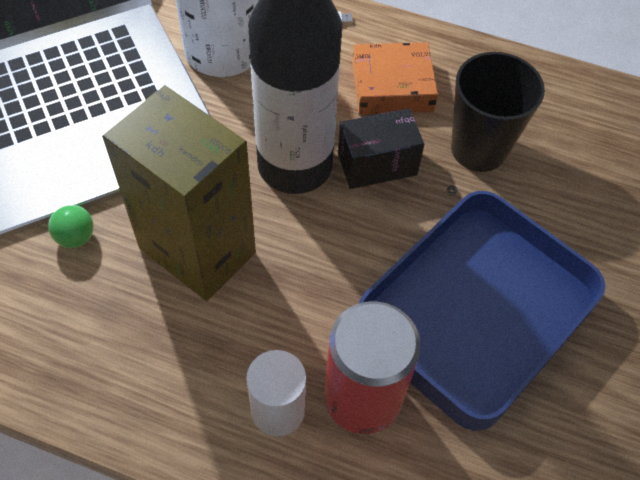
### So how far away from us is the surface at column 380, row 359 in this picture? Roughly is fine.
22in.

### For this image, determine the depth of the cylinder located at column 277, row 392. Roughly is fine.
23in.

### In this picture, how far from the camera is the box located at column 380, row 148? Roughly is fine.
29in.

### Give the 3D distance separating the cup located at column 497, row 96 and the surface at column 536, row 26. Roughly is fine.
48in.

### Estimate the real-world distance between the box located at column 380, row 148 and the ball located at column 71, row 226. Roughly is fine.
11in.

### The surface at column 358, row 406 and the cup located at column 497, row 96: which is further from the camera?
The cup located at column 497, row 96.

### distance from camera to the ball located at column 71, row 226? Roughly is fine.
28in.

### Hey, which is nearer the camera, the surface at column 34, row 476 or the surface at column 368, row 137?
The surface at column 368, row 137.

